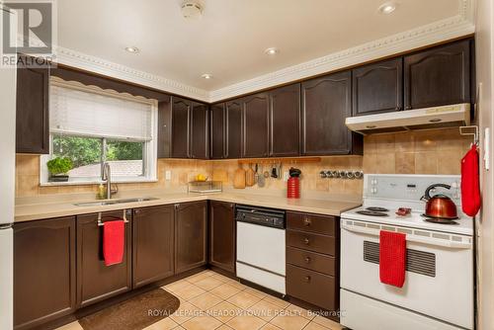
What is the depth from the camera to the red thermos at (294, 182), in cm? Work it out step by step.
Edges: (294, 167), (292, 198)
Real size across the line of sight: about 36.5 cm
Size in the image = sqrt((294 - 292)^2 + (198 - 167)^2) = 31 px
Focal length: about 260 px
Depth = focal length * real size / size in the image = 260 * 36.5 / 31 = 306.1 cm
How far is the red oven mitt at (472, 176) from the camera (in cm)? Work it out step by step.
Edges: (471, 145), (474, 216)
Real size across the line of sight: about 34.7 cm
Size in the image = sqrt((474 - 471)^2 + (216 - 145)^2) = 71 px
Depth = focal length * real size / size in the image = 260 * 34.7 / 71 = 127.1 cm
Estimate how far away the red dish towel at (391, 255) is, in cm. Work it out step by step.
Edges: (393, 231), (392, 286)
Real size across the line of sight: about 36.9 cm
Size in the image = sqrt((393 - 392)^2 + (286 - 231)^2) = 55 px
Depth = focal length * real size / size in the image = 260 * 36.9 / 55 = 174.4 cm
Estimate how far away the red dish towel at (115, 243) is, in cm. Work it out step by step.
Edges: (113, 220), (113, 265)
Real size across the line of sight: about 39.0 cm
Size in the image = 265 - 220 = 45 px
Depth = focal length * real size / size in the image = 260 * 39.0 / 45 = 225.3 cm
